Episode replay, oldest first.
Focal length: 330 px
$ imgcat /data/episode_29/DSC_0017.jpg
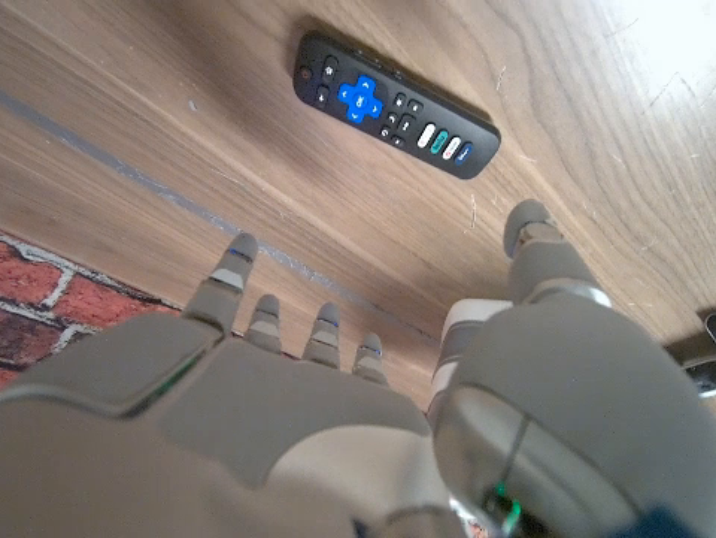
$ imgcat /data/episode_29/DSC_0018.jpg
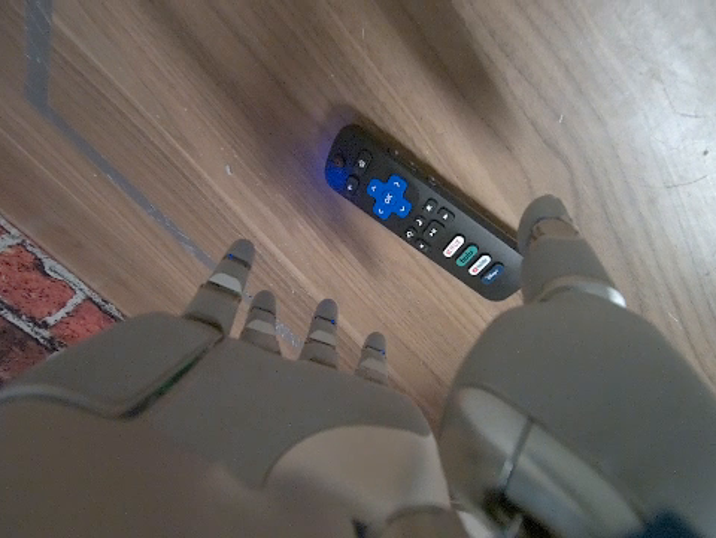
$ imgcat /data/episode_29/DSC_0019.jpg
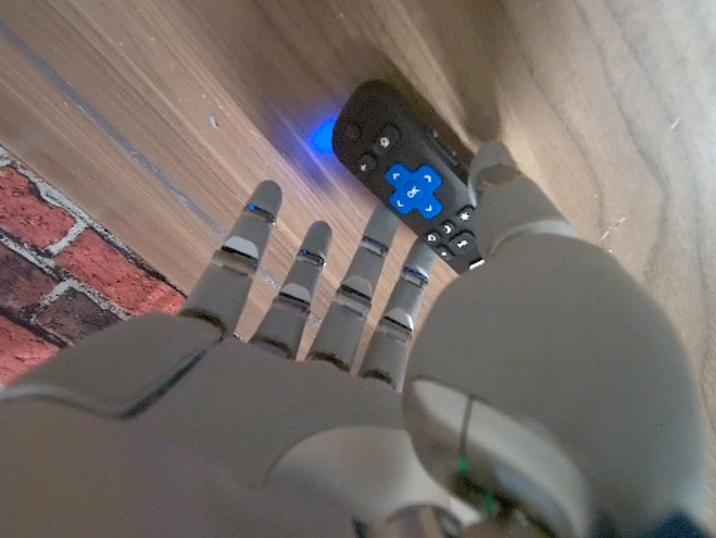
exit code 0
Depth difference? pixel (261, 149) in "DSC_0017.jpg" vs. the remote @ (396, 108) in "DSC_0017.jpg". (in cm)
6.5 centimeters
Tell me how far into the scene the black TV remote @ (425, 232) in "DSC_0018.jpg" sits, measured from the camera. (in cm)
20.0 centimeters
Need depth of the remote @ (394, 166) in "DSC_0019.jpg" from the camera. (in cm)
13.7 centimeters
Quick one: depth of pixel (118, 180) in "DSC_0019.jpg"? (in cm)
33.5 centimeters
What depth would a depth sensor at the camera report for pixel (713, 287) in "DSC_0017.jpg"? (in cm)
31.0 centimeters
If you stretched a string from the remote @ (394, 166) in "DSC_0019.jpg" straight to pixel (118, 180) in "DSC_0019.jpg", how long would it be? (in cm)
32.0 centimeters
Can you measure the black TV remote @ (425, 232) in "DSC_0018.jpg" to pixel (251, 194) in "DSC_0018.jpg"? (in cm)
14.4 centimeters
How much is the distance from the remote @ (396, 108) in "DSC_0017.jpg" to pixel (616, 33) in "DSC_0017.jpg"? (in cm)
12.3 centimeters
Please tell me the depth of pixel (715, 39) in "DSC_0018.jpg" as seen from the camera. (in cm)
12.6 centimeters
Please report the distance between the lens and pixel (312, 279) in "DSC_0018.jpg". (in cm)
29.5 centimeters
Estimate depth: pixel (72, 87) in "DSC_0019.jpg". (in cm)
25.5 centimeters
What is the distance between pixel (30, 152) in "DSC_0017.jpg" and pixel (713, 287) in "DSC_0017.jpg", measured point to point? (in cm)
66.6 centimeters
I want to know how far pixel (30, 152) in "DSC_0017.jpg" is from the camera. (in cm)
32.8 centimeters
